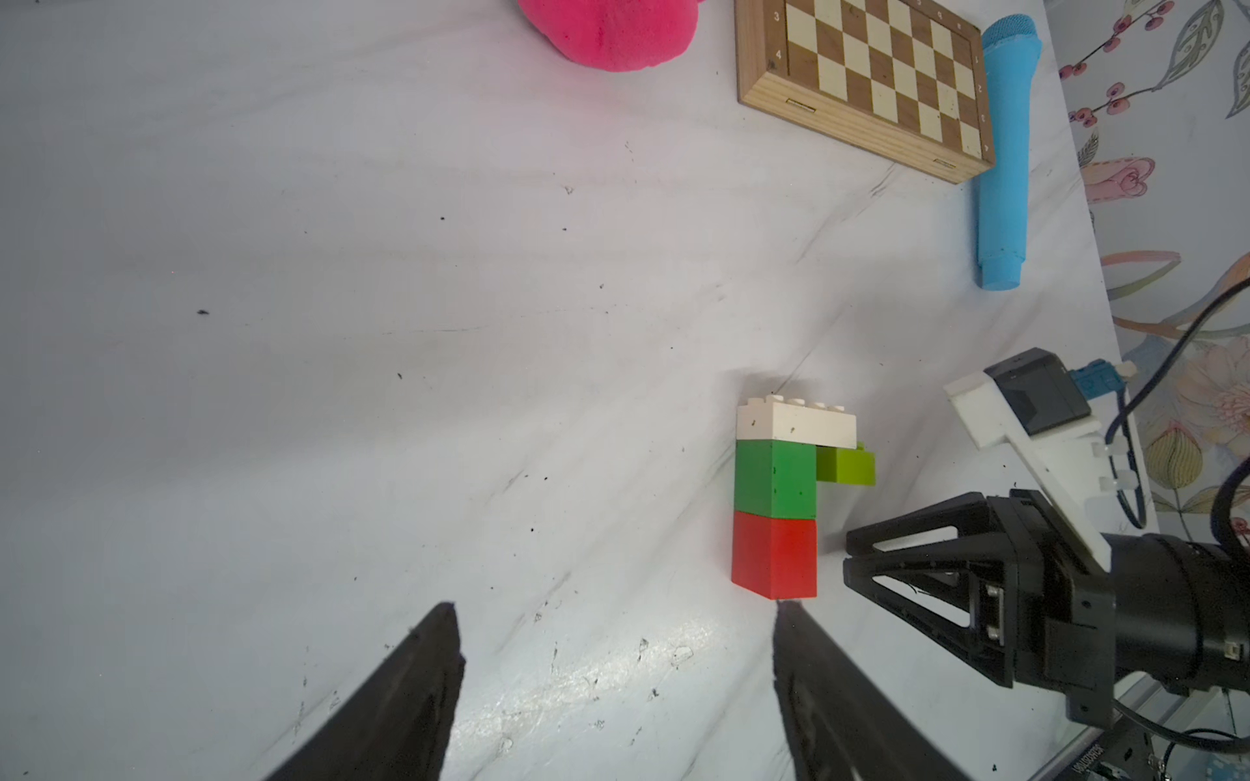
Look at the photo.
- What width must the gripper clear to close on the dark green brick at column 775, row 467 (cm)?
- 4.2 cm or so.
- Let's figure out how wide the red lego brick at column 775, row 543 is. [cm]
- Roughly 4.3 cm.
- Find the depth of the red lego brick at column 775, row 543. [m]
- Its depth is about 0.225 m.
